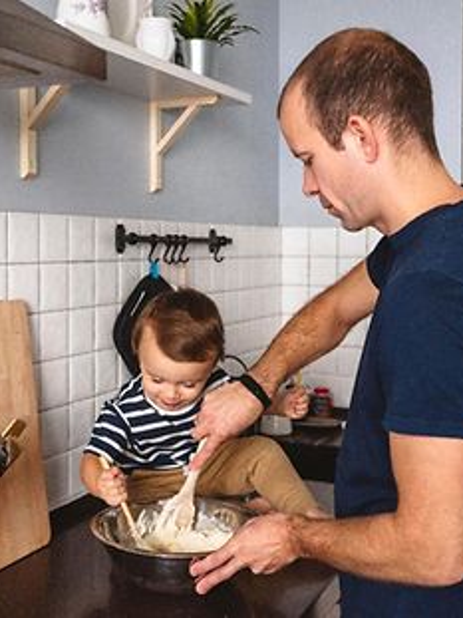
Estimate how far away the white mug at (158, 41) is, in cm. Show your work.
Edges: (160, 16), (160, 59)
Physical size ≈ 8.5 cm
Apparent size = 59 - 16 = 43 px
Focal length ≈ 900 px
Depth = focal length · physical size / apparent size = 900 · 8.5 / 43 = 177.9 cm
